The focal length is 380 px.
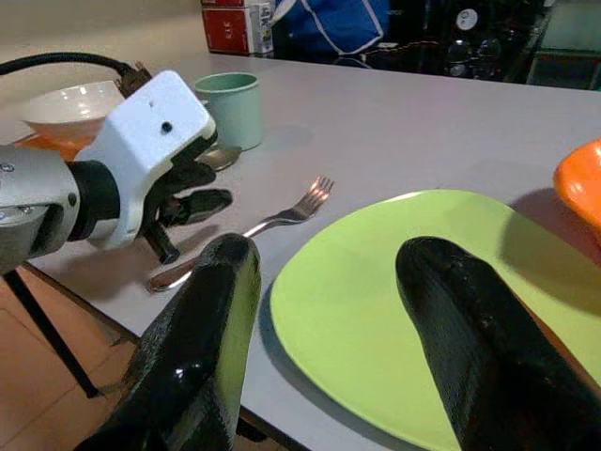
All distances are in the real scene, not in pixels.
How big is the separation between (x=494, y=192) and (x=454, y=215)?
0.239 ft

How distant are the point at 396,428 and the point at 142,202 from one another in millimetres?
174

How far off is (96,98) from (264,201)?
0.311 meters

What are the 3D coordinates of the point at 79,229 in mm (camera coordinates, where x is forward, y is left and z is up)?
(202, 117, -4)

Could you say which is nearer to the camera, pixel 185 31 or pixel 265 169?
pixel 265 169

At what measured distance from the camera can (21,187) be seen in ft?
0.565

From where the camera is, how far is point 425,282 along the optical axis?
0.272ft

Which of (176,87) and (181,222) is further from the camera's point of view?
(181,222)

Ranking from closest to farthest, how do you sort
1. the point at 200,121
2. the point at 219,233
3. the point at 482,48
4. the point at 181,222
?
the point at 200,121, the point at 181,222, the point at 219,233, the point at 482,48

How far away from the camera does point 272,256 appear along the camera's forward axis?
12.03 inches

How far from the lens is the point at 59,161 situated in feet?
0.627

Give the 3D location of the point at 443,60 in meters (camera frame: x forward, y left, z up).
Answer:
(0.901, -0.340, 0.383)

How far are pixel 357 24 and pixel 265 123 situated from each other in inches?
18.91

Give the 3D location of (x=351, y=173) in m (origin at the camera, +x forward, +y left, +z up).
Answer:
(0.408, -0.055, 0.052)

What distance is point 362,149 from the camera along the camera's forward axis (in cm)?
45.6

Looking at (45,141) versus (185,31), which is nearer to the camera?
(45,141)

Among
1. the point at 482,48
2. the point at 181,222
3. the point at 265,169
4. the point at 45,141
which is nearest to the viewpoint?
the point at 181,222

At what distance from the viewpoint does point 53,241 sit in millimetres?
192

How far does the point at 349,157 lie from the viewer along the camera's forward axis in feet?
1.448

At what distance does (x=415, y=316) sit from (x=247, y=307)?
41 mm

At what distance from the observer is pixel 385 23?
2.944 feet

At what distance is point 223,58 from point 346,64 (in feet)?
0.975

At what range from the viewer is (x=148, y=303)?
10.65 inches
